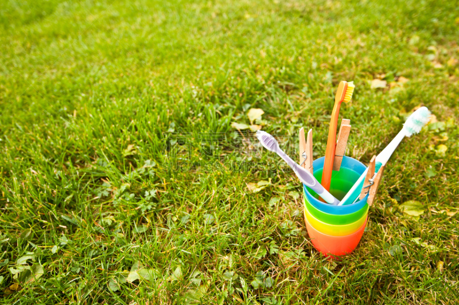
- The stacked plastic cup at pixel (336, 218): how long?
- Roughly 12.8 centimeters
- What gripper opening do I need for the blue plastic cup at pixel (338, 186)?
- Roughly 8.4 centimeters
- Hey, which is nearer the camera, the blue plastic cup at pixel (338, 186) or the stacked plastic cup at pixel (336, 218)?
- The stacked plastic cup
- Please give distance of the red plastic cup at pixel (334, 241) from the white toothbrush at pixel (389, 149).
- Roughly 13.4 centimeters
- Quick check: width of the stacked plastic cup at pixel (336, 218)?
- Roughly 8.1 centimeters
